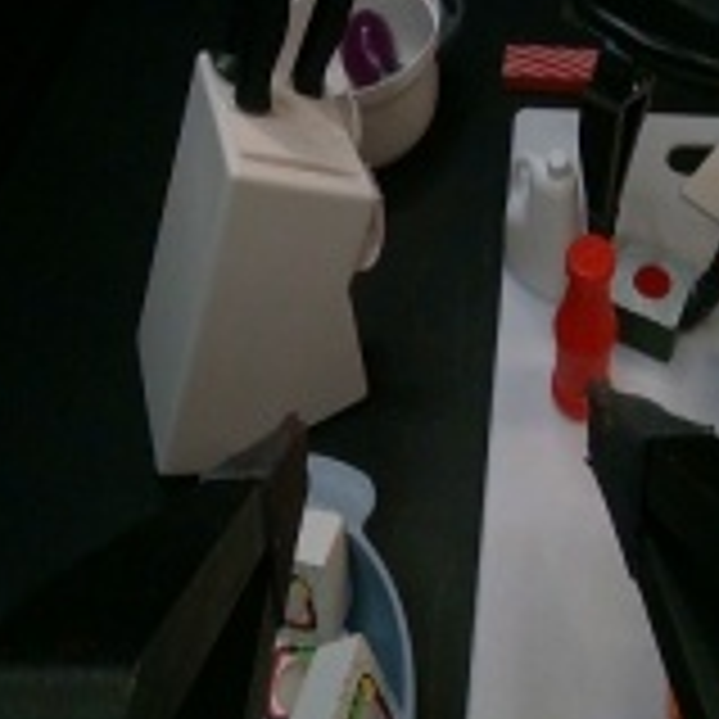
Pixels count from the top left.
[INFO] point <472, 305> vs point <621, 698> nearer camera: point <621, 698>
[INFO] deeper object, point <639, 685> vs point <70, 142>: point <70, 142>
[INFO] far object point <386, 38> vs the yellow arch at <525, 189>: can't see any yellow arch
